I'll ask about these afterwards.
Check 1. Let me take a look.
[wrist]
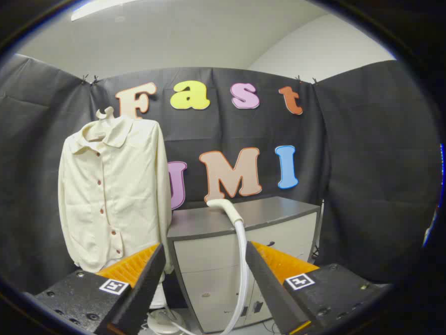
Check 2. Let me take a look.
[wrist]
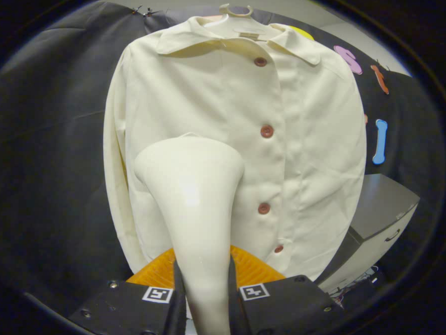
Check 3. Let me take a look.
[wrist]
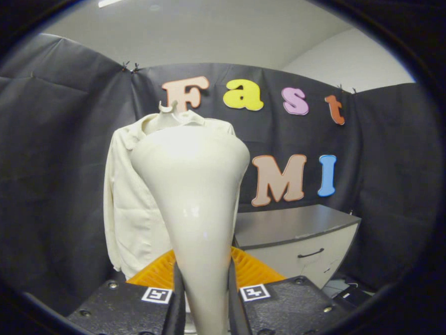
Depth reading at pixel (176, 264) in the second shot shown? 0.09m
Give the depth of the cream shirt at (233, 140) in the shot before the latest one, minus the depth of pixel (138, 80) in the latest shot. -0.58m
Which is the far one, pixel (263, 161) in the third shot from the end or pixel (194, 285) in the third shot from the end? Pixel (263, 161) in the third shot from the end
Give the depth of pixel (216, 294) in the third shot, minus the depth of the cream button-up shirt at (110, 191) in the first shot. -0.30m
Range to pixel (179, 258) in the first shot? 0.36m
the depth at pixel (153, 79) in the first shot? 0.79m
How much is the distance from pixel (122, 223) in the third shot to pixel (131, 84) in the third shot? 0.90m
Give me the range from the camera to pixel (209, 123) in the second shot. 0.16m
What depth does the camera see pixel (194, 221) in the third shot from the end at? 0.49m
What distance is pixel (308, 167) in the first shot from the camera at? 0.96m
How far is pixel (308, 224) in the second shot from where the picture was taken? 0.19m
